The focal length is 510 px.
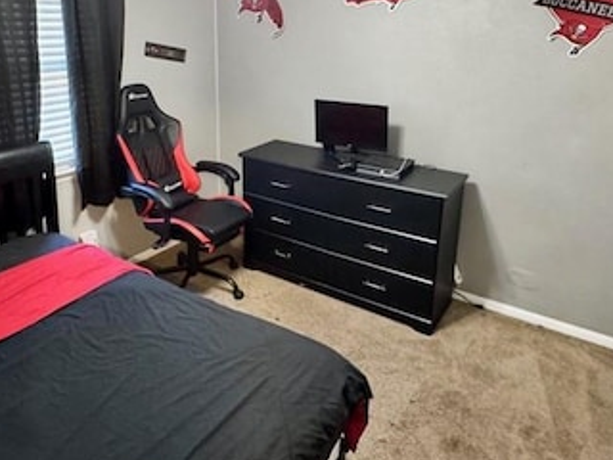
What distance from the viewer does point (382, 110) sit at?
2918mm

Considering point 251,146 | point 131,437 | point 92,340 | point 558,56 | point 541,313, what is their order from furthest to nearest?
point 251,146 → point 541,313 → point 558,56 → point 92,340 → point 131,437

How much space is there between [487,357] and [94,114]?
2.55 m

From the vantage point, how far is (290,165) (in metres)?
3.06

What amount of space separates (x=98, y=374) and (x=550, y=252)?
235cm

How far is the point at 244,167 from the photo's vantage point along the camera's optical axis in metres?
3.25

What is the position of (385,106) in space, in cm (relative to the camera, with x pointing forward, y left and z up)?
(304, -48, 77)

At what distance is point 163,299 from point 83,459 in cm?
74

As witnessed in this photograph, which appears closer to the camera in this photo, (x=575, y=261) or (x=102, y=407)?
(x=102, y=407)

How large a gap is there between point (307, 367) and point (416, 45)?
195 cm

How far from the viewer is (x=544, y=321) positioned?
305 centimetres

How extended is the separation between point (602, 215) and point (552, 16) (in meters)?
1.04

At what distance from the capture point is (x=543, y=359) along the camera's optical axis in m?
2.81

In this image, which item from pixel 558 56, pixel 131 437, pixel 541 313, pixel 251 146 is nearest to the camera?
pixel 131 437

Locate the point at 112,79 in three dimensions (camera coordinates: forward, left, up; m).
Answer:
(2.93, 1.18, 0.92)

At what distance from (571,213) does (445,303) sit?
2.79 feet

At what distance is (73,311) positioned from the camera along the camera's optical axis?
206 centimetres

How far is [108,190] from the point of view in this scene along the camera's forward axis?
310 cm

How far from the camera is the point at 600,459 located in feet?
7.42

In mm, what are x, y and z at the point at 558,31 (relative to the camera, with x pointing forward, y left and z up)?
(2473, -1256, 1003)

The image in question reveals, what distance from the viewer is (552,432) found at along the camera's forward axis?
2.38m

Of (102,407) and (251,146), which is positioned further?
(251,146)

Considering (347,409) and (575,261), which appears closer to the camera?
(347,409)
